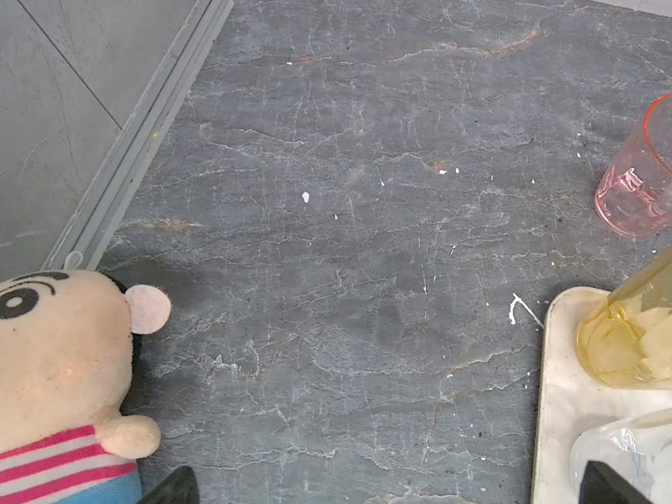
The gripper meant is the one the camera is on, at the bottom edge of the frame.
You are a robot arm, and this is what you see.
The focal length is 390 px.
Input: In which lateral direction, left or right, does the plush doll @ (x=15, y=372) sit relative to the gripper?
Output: Left
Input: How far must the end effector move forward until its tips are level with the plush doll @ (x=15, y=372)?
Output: Approximately 0.102 meters
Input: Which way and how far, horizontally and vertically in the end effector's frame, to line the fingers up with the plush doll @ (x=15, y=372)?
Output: Left 0.202 meters / down 0.051 meters
